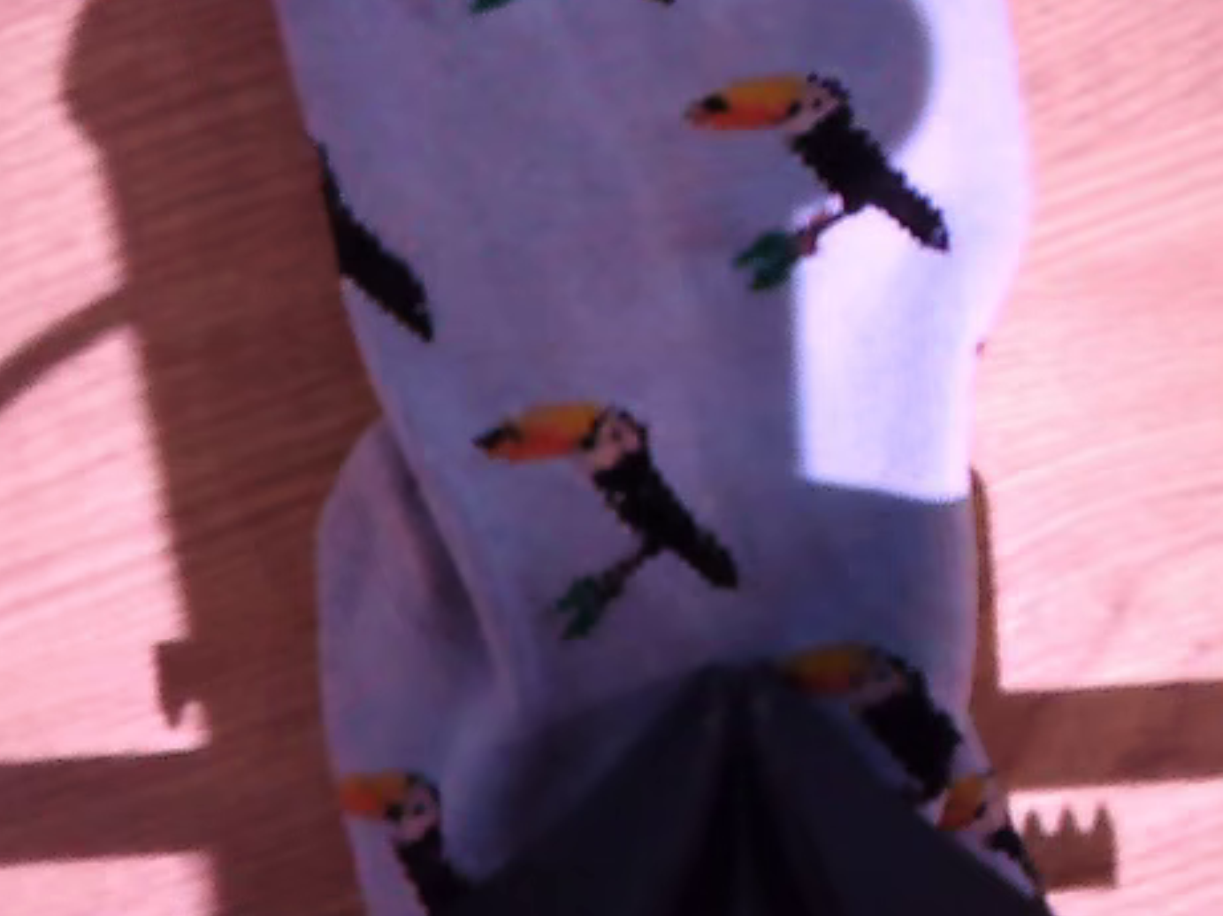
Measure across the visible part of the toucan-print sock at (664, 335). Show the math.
Real size ≈ 6.8 cm
Endpoints: (365, 355), (993, 315)
Size in pixels = sqrt((993 - 365)^2 + (355 - 315)^2) = 629 px
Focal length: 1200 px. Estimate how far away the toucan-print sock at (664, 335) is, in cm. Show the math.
Depth = focal length * real size / size in pixels = 1200 * 6.8 / 629 = 13.0 cm
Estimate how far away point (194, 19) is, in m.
0.14
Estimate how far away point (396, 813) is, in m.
0.13
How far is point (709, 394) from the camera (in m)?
0.13
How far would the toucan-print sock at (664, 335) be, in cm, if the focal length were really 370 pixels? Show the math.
Depth = focal length * real size / size in pixels = 370 * 6.8 / 629 = 4.0 cm
